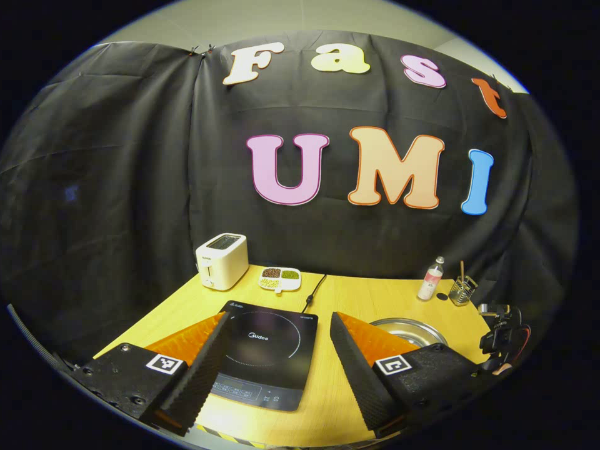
| camera range to the spot at (267, 205) | 74cm |
| the spot at (140, 317) camera distance | 54cm |
| more remote of the spot at (266, 225) and the spot at (233, 287) | the spot at (266, 225) |
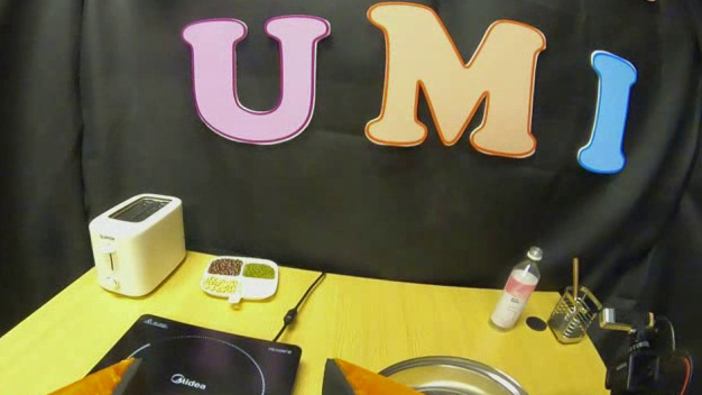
| camera range to the spot at (234, 44) | 62cm |
| the spot at (139, 162) camera distance | 70cm |
| more remote of the spot at (373, 260) and the spot at (275, 91) | the spot at (373, 260) |
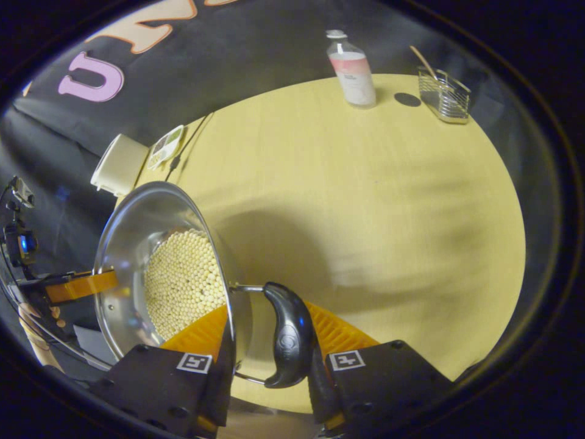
| camera range to the spot at (392, 205) | 23cm |
| the spot at (159, 205) camera distance | 19cm |
| more remote of the spot at (284, 371) and the spot at (423, 264) | the spot at (423, 264) |
